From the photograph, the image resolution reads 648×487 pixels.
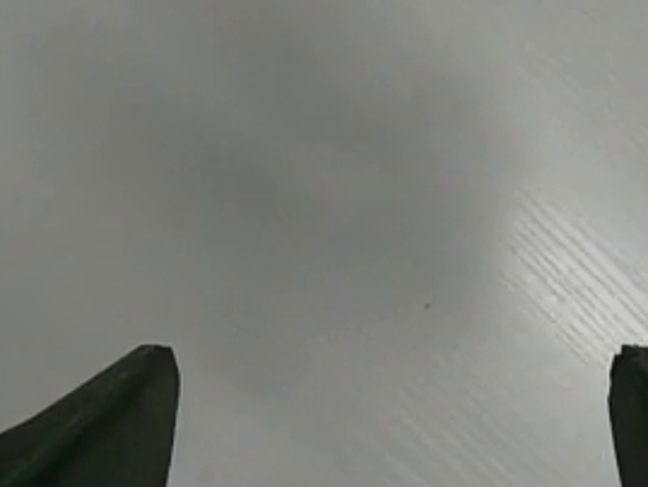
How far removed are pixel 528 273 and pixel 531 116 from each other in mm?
57

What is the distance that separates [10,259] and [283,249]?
10.2 centimetres

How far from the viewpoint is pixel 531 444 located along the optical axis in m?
0.350

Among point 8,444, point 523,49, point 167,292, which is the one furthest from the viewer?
point 167,292

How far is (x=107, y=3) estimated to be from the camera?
0.350 metres

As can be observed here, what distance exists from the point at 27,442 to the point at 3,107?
0.903 feet

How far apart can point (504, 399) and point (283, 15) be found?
6.39 inches

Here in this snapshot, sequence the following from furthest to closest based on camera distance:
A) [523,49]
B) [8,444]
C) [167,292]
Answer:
1. [167,292]
2. [523,49]
3. [8,444]

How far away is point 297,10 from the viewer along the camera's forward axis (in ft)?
1.126

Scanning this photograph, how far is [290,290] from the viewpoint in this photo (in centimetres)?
35.3

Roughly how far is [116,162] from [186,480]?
12.2 cm

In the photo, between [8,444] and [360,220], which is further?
[360,220]

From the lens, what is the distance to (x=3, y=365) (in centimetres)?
36.7

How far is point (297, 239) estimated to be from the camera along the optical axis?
0.351m

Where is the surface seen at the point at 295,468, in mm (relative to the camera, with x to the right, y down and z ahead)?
(-10, 85, 360)

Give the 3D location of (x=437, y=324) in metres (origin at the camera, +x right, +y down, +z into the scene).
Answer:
(0.042, 0.030, 0.349)

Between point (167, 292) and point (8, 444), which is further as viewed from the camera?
point (167, 292)

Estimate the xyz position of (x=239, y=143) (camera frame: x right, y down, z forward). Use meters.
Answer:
(-0.030, -0.036, 0.350)

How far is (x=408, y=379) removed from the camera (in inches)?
13.87

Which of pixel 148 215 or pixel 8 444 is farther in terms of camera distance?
pixel 148 215

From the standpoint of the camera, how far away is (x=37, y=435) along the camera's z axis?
0.109m

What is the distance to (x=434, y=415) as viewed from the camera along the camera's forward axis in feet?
1.157

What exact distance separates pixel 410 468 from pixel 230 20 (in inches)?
7.01
